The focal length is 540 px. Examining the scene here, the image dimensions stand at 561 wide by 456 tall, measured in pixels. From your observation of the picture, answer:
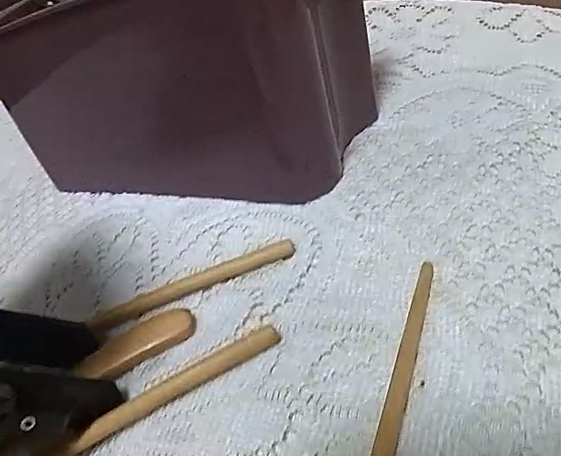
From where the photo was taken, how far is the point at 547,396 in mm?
131

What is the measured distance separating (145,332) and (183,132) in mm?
82

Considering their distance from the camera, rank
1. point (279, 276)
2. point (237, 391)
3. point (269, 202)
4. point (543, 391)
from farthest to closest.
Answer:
point (269, 202)
point (279, 276)
point (237, 391)
point (543, 391)

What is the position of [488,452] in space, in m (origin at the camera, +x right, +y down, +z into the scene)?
(0.054, 0.058, 0.125)

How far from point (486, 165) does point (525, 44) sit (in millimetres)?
116

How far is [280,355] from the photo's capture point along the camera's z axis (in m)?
0.17

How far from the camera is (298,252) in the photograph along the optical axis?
200 millimetres

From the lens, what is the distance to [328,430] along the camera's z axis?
0.14m

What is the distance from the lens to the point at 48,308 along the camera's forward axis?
0.22 meters

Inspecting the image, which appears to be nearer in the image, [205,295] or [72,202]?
[205,295]

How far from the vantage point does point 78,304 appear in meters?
0.22

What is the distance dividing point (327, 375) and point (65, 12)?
171 mm

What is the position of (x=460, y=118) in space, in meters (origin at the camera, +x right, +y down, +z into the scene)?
(0.081, -0.053, 0.237)

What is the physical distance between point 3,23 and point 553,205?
0.29m

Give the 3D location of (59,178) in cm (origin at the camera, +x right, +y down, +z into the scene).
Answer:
(-12.5, -3.3, 28.8)

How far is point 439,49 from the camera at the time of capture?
286 millimetres

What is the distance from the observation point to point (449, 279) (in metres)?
0.17

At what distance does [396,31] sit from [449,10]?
37mm

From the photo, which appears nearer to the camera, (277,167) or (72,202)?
(277,167)

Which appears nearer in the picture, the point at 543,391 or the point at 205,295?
the point at 543,391

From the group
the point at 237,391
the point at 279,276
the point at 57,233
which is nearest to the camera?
the point at 237,391

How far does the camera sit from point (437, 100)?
0.25m

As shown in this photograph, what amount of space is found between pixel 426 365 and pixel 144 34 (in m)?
0.15
